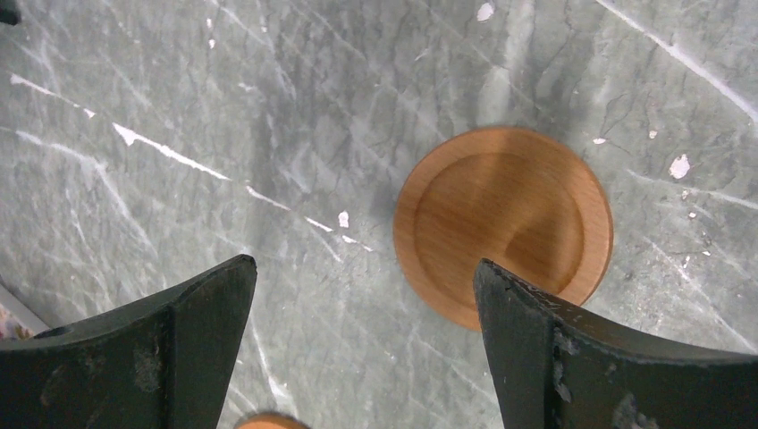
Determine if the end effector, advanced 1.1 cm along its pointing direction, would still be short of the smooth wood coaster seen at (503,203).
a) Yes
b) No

a)

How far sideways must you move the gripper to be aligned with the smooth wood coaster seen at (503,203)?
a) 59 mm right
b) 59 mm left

a)

